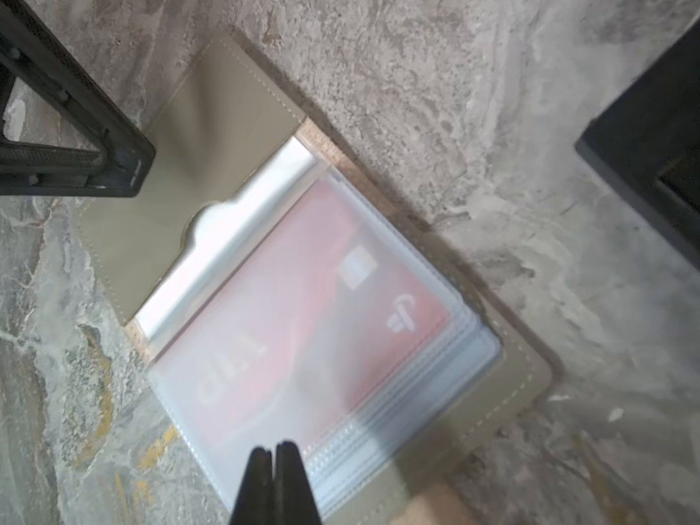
dist the spot at (277, 254) to the red credit card at pixel (301, 305) - 0.7 inches
distance camera to the red credit card at pixel (301, 305) - 5.2 inches
range to the spot at (446, 388) - 4.9 inches
the spot at (224, 234) depth value - 5.8 inches
depth to the spot at (37, 208) - 7.3 inches
viewer distance to the spot at (277, 254) - 5.3 inches
